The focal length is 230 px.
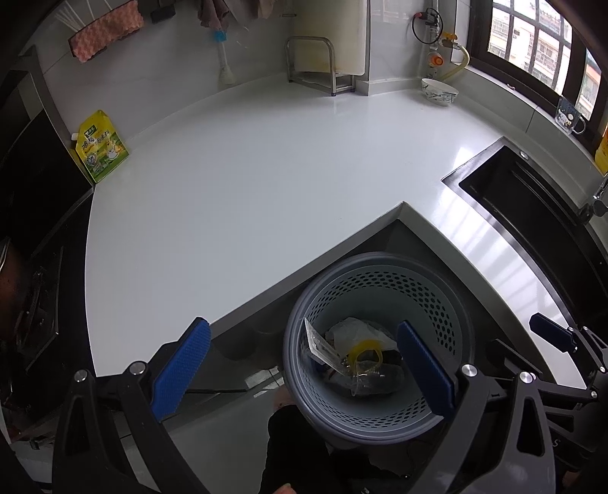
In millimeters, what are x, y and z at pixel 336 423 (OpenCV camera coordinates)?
(39, 203, 225)

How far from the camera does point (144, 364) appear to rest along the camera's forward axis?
0.07 metres

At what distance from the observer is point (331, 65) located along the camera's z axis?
0.43 meters

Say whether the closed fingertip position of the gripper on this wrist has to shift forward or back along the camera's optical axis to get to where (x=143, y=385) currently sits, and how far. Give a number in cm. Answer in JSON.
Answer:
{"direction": "back", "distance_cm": 7.2}

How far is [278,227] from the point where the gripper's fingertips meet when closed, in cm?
16.9

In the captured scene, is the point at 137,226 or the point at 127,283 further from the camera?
the point at 137,226

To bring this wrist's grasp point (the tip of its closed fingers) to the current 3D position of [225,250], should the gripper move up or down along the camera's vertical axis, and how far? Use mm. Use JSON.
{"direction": "up", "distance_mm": 40}

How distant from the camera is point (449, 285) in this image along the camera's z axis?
0.939 feet

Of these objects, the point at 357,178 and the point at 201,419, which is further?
the point at 201,419

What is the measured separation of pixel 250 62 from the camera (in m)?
0.50

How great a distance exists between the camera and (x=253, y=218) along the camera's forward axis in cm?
29.2

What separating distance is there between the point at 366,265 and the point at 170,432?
1202 mm

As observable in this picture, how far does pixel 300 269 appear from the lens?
0.25 m

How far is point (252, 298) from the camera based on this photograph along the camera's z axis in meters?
0.23

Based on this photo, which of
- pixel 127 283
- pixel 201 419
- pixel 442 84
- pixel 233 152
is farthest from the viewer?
pixel 201 419

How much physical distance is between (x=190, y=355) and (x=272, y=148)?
37.3 centimetres

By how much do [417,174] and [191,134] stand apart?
0.49 meters

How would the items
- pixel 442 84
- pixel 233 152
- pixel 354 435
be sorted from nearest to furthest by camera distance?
pixel 354 435, pixel 233 152, pixel 442 84

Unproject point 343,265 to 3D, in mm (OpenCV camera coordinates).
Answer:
(54, 15, 319)

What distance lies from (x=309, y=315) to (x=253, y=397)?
30.84 inches

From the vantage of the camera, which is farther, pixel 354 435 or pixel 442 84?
pixel 442 84

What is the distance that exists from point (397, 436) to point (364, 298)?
0.864ft

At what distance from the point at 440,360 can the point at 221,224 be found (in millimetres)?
284

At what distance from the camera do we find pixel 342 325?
18.32 inches

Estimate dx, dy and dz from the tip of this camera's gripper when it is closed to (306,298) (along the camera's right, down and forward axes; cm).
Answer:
(0.4, 2.2, 17.1)

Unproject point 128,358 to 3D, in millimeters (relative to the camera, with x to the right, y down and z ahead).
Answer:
(-210, 124, 199)

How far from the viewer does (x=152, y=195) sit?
346 mm
